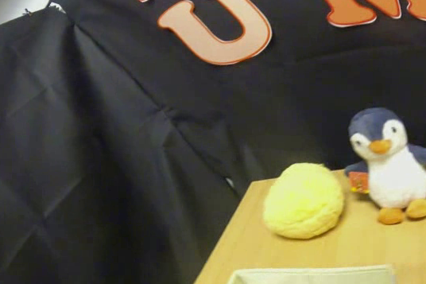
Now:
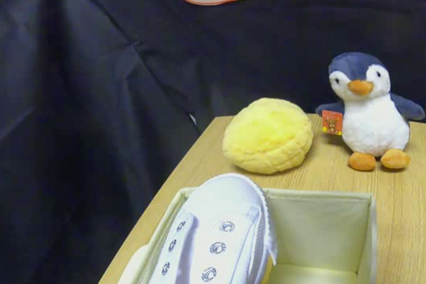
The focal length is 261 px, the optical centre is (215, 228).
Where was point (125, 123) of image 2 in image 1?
[168, 190]
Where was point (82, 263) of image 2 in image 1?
out of view
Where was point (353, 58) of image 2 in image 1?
[369, 117]
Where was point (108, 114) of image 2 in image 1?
[150, 183]
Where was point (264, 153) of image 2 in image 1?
[301, 222]
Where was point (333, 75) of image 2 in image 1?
[354, 137]
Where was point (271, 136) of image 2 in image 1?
[306, 206]
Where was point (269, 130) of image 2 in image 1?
[304, 201]
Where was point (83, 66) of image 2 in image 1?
[120, 136]
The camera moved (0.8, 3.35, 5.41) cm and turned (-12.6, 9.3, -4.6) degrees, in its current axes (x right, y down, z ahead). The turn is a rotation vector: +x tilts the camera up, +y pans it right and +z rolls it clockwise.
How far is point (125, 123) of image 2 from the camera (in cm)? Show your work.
Same point in image 1: (168, 190)
Lens distortion: too large to triangulate
Depth by eye ~ 78.1 cm
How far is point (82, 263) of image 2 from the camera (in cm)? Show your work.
Same point in image 1: out of view, so can't triangulate
Depth by eye ~ 83.1 cm
